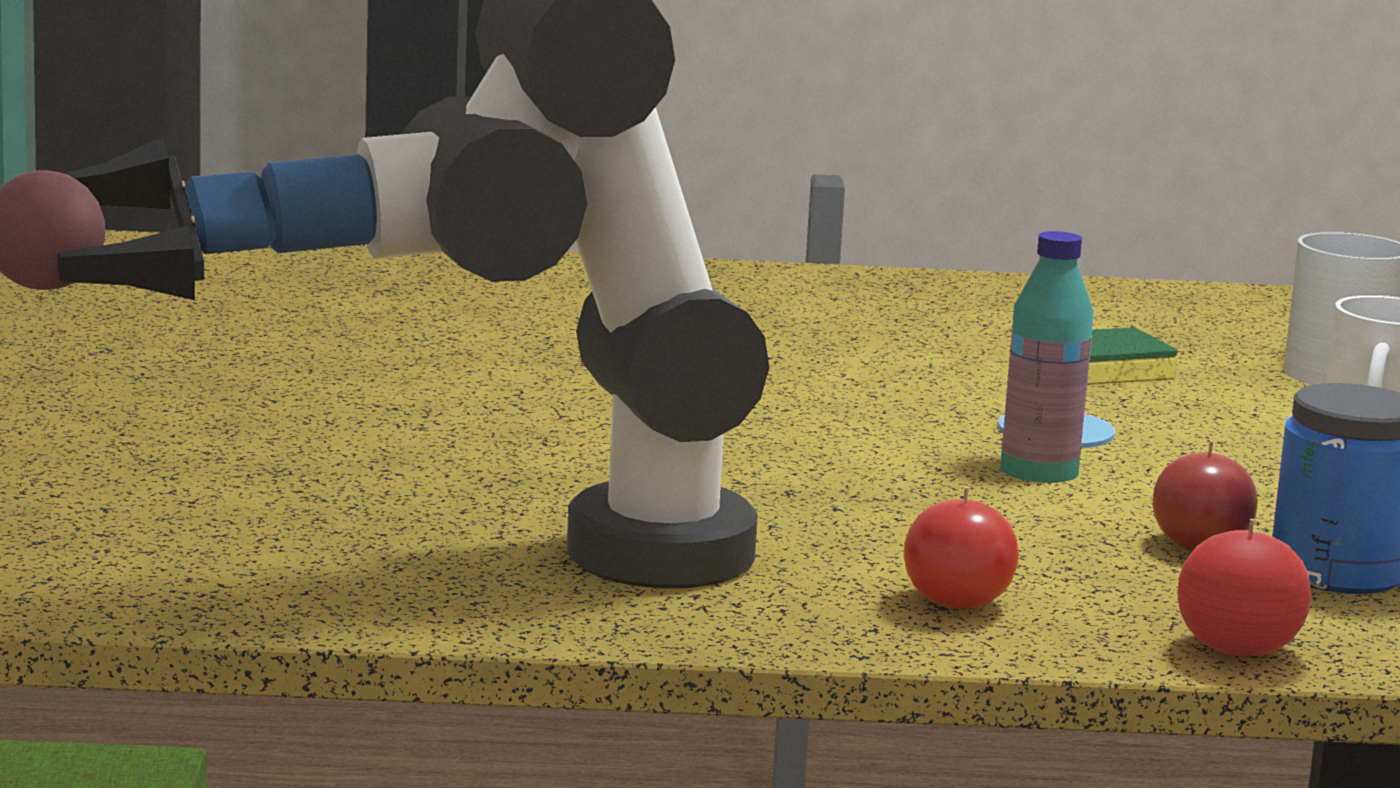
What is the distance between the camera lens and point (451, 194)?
158.2 cm

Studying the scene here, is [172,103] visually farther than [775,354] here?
Yes

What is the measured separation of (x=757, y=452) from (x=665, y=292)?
1.088 feet

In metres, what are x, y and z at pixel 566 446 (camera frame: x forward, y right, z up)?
(1.978, -0.094, -0.037)

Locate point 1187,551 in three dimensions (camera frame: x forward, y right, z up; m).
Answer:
(1.830, 0.317, -0.102)

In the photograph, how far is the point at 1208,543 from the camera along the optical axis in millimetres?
1646

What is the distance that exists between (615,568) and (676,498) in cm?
5.7

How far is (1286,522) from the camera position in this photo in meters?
1.777

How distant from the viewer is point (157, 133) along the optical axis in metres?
4.049

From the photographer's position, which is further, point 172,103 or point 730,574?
point 172,103

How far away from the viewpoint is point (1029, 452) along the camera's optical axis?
195.0cm

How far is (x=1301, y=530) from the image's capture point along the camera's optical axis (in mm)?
1766

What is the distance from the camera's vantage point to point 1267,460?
2032mm

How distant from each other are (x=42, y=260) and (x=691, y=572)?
433 millimetres

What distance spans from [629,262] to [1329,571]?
0.484 meters

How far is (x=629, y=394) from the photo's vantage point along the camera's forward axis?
1678 millimetres
